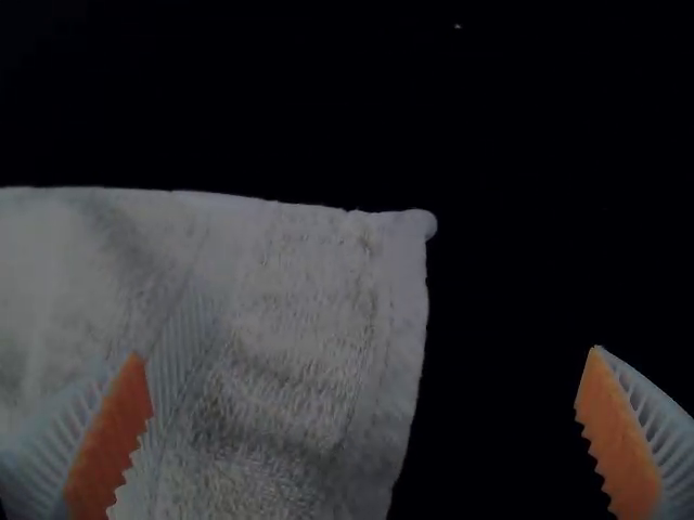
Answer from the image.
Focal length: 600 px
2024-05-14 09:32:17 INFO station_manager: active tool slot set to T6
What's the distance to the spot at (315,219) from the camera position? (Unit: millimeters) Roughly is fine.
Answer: 203
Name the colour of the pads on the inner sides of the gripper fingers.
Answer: The pads are orange.
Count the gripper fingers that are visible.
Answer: There are two gripper fingers visible.
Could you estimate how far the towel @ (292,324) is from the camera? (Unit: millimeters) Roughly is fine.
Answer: 187
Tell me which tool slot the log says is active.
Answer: The active tool slot is T6.
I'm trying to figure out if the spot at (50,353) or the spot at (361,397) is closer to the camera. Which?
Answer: spot at (361,397)
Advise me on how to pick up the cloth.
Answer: Pinch it gently by its free corner and lift slowly so it doesn't bunch up.
